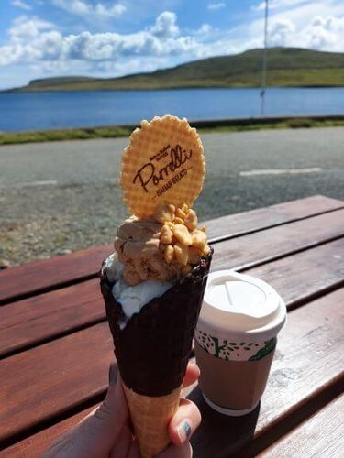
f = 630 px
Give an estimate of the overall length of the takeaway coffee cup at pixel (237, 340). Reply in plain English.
The longest measurement of the takeaway coffee cup at pixel (237, 340) is around 118 mm.
